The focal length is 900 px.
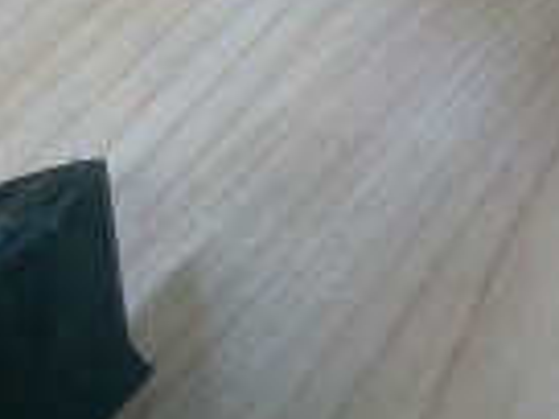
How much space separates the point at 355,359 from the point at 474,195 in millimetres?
23

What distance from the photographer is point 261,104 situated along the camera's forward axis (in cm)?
11.1

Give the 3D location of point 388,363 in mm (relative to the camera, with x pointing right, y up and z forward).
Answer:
(12, -16, 96)

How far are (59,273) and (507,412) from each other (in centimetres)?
4.6

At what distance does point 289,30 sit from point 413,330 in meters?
0.04

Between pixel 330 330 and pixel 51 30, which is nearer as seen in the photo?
pixel 330 330

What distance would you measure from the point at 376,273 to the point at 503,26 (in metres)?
0.04

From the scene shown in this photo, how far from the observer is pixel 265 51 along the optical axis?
0.11 metres

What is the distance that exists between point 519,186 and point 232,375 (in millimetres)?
38

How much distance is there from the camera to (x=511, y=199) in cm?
10.0

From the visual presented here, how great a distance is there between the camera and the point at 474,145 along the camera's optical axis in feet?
0.34

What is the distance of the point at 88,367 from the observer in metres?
0.08

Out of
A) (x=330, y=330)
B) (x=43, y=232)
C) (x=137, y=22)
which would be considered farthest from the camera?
(x=137, y=22)

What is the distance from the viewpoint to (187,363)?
10.0 centimetres

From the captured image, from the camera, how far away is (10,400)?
0.07 meters

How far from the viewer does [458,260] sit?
9.9cm

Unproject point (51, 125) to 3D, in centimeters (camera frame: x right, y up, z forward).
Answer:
(-2.7, 1.0, 11.5)

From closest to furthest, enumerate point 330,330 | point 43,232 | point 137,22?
point 43,232, point 330,330, point 137,22

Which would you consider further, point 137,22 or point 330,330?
point 137,22

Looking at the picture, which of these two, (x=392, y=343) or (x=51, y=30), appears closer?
(x=392, y=343)

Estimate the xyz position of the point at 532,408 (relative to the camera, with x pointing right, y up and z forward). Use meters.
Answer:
(0.026, -0.021, 0.091)

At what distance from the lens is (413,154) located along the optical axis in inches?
4.12
